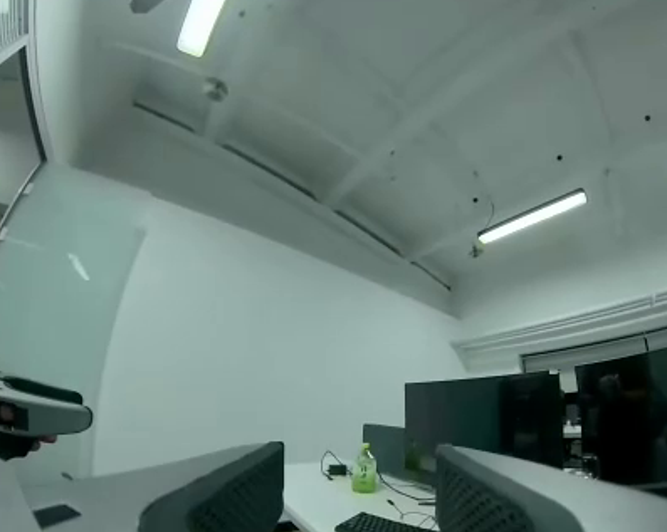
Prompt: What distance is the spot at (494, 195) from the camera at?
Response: 276 cm

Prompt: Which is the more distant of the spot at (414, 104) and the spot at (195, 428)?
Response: The spot at (414, 104)

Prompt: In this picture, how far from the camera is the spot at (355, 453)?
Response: 189 cm

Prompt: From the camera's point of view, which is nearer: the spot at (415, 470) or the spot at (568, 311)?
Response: The spot at (415, 470)

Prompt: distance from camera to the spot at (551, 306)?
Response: 274 cm

